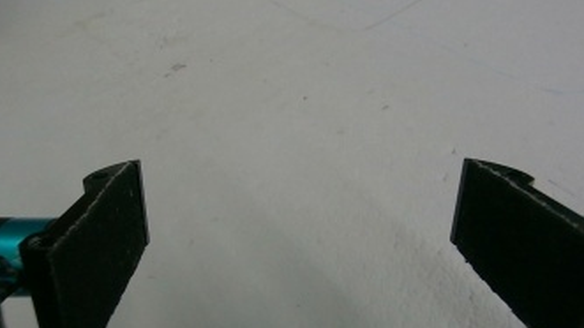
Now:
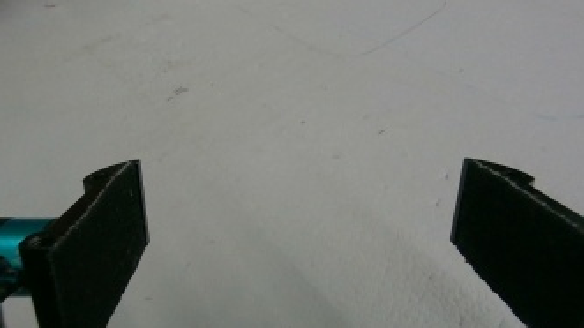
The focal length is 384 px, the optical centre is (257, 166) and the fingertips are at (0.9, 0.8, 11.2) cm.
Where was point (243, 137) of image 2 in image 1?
[244, 113]
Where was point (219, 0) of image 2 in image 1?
out of view
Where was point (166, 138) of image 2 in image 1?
[165, 115]
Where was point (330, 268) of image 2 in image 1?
[337, 244]
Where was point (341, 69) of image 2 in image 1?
[343, 44]
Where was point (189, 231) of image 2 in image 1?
[191, 209]
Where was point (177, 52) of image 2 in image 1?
[173, 27]
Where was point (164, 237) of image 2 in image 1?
[165, 213]
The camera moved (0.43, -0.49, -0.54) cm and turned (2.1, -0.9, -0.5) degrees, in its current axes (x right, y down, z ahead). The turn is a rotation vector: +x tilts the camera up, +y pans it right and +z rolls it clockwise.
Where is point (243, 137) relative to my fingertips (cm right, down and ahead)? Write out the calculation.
Match in image 1: (244, 113)
Lens distortion: small
Without the rotation = (244, 113) rotated by (-2.1, 0.9, 0.5) degrees = (250, 127)
Shift in y = 127 − 137 = -10 px
Pixels from centre = 127 − 166 = -39 px
Depth = (focal length × move down − pixels from centre × move ahead) / shift = (384 × (-0.49) − (-39) × (-0.54)) / (-10) = (-188.16 − 21.06) / (-10) = -209.22 / (-10) = 20.9 cm
Right of the camera = (x − centre x) × depth / focal length = (243 − 257) × 20.9 / 384 = -0.8 cm
Down from the camera = (y − centre y) × depth / focal length = (137 − 166) × 20.9 / 384 = -1.6 cm
Offset = (right, down, depth) − fingertips = (-0.8, -1.6, 20.9) − (0.9, 0.8, 11.2) = (-1.7, -2.4, 9.7) cm
Between the fingers? no
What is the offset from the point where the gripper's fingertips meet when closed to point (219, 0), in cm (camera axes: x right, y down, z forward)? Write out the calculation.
Match in image 1: out of view, so can't triangulate
Estimated depth ≈ 32.9 cm
Right of the camera = (x − centre x) × depth / focal length = (219 − 257) × 32.9 / 384 = -3.3 cm
Down from the camera = (y − centre y) × depth / focal length = (0 − 166) × 32.9 / 384 = -14.2 cm
Offset = (right, down, depth) − fingertips = (-3.3, -14.2, 32.9) − (0.9, 0.8, 11.2) = (-4.2, -15.0, 21.7) cm
Between the fingers? no
